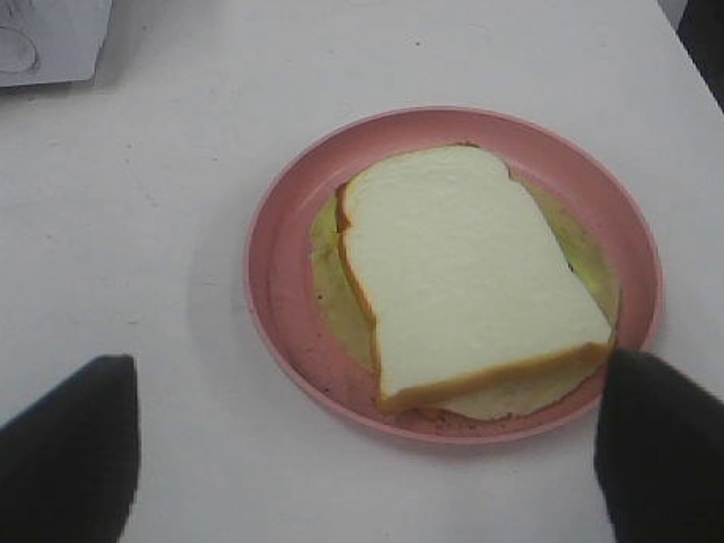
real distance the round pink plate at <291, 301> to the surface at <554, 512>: 16.1 cm.
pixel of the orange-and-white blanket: Not visible.
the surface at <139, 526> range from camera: 35.8 cm.
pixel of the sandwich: <471, 268>
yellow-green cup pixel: Yellow-green cup not found.
